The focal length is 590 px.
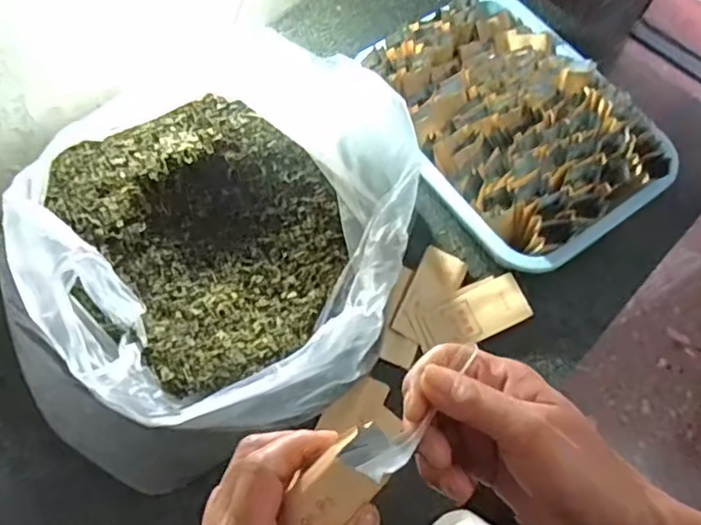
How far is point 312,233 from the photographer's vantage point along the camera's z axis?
0.58 meters

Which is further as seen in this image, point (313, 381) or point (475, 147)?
point (475, 147)

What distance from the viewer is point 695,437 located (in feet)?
4.58

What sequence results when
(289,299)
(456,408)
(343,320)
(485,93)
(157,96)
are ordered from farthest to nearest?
1. (485,93)
2. (157,96)
3. (289,299)
4. (343,320)
5. (456,408)

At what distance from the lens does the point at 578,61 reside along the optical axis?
0.72 meters

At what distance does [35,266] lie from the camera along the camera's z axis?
48.7cm

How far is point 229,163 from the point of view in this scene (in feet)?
1.92

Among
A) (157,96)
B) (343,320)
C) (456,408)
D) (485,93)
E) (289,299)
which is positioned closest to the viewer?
(456,408)

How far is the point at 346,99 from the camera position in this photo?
559 mm

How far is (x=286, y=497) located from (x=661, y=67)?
2.00m

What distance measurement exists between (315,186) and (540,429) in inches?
14.35

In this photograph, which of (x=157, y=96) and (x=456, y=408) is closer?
(x=456, y=408)

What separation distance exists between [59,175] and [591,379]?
4.077ft

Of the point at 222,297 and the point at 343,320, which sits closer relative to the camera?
the point at 343,320

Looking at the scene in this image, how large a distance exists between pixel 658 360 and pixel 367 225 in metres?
1.22

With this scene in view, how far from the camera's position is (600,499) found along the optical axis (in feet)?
0.87

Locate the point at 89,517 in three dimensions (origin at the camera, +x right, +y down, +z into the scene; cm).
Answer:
(-27.9, 27.3, 62.9)

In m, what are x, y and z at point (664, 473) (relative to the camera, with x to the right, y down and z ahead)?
(0.711, 0.478, 1.330)

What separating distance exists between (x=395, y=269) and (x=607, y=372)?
43.09 inches

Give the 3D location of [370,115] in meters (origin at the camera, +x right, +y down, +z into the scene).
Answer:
(0.019, -0.139, 0.556)

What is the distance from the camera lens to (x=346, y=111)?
1.851ft

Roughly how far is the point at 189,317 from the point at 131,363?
88 millimetres

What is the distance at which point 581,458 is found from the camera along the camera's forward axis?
0.27m
